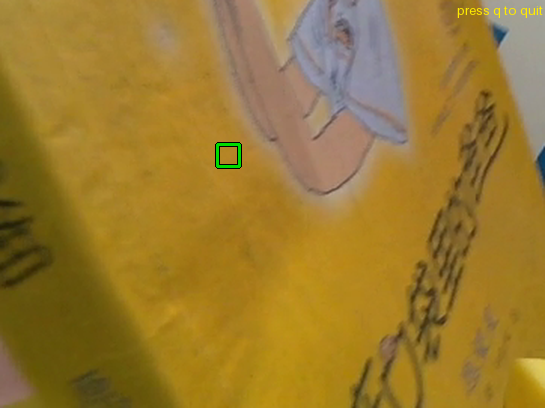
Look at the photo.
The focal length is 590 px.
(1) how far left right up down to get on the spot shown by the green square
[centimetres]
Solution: left by 1.4, then up by 4.3
